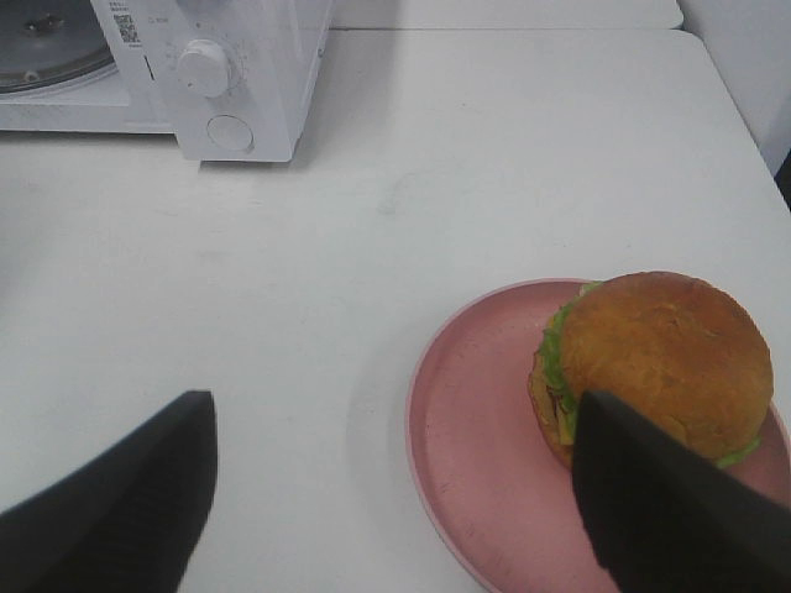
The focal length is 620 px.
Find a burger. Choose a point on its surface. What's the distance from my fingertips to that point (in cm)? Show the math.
Where the fingertips would meet: pixel (396, 433), depth: about 12.0 cm
Burger: pixel (655, 363), depth: about 29.6 cm
Ahead = object depth - fingertip depth = 29.6 - 12.0 = 17.6 cm
Right of the fingertips: about 12.4 cm
Down from the fingertips: about 1.2 cm
Distance = sqrt(ahead^2 + right^2 + down^2) = sqrt(17.6^2 + 12.4^2 + 1.2^2) = 21.6 cm
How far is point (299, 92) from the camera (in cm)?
53.2
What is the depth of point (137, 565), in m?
0.086
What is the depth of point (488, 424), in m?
0.380
